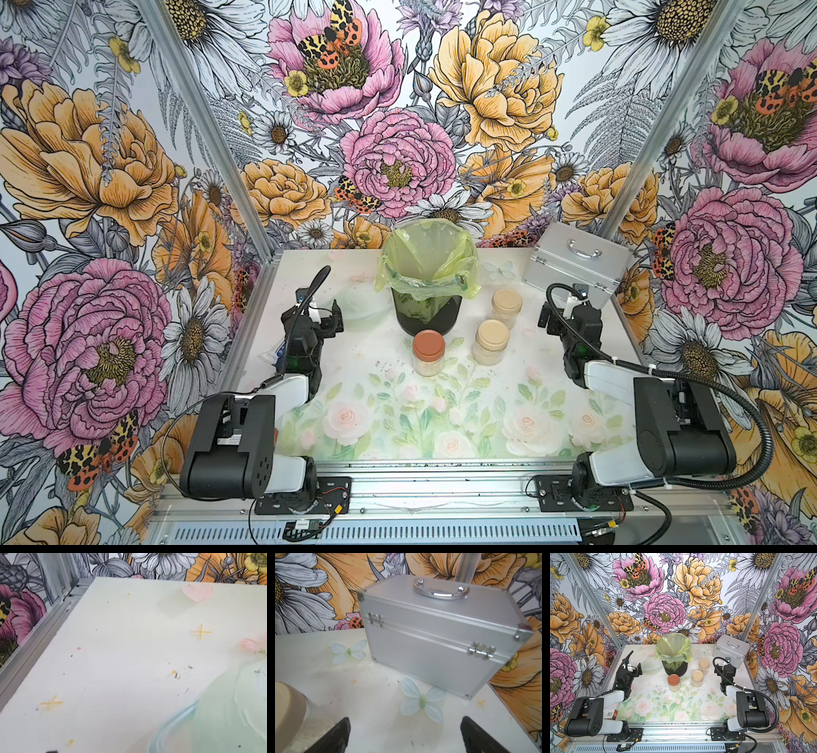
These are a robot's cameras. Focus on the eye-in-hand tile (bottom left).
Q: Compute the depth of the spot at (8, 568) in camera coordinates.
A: 14.8 inches
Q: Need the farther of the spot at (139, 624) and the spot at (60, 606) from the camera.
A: The spot at (60, 606)
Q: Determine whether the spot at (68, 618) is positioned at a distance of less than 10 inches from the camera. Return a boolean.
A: False
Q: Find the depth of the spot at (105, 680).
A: 12.7 inches
